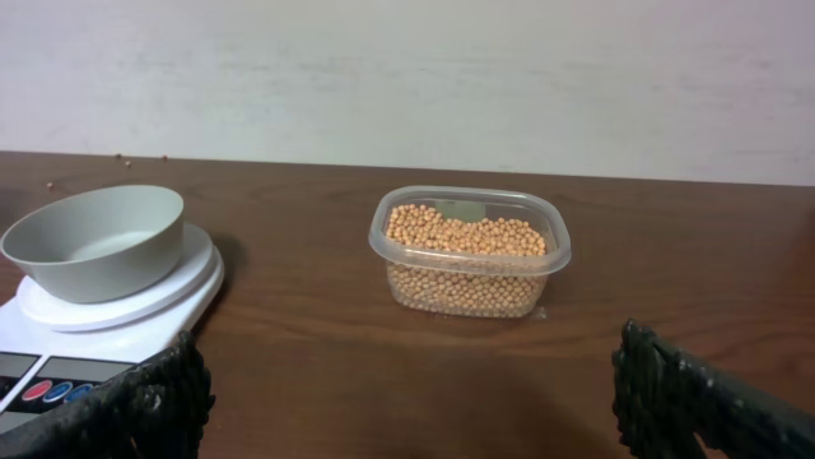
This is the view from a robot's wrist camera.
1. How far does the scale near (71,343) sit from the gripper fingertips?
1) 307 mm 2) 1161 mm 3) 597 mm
1
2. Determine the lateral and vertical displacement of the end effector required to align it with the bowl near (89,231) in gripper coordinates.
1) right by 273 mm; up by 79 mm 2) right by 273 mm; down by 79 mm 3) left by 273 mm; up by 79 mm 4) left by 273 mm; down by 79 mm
4
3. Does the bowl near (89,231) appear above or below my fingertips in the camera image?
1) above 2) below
1
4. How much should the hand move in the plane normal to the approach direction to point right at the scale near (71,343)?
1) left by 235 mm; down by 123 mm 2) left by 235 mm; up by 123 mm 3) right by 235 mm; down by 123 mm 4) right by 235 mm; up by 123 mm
1
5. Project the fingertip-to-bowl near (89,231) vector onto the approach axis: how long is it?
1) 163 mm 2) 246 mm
2
